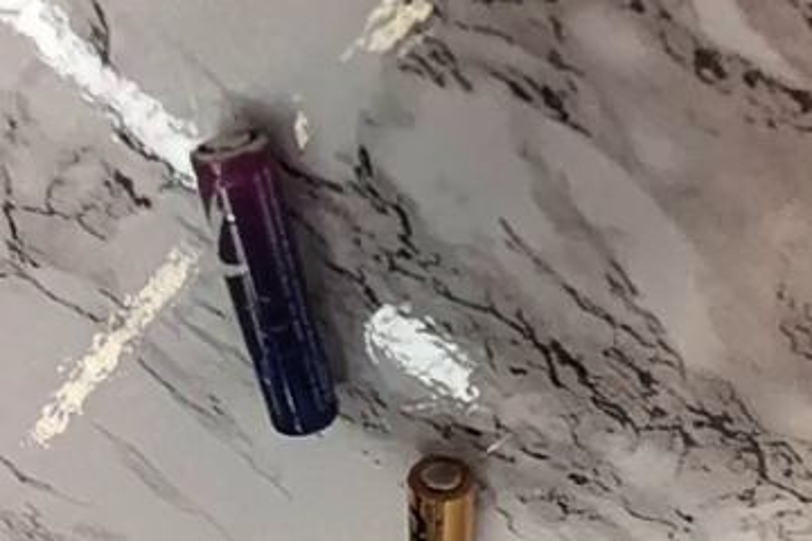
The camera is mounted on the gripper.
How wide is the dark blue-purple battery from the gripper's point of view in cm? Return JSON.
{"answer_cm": 1.0}
